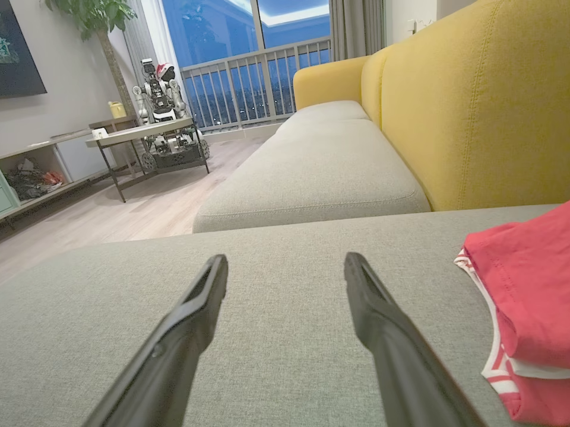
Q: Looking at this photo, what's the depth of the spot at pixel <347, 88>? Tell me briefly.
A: Looks like 263.8 centimetres.
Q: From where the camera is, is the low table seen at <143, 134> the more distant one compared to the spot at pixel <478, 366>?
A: yep
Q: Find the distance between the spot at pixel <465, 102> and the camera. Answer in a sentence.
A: It's 51.0 centimetres away.
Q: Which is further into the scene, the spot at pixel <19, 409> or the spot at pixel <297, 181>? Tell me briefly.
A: the spot at pixel <297, 181>
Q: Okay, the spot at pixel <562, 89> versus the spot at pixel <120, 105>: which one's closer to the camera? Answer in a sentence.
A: That would be the spot at pixel <562, 89>.
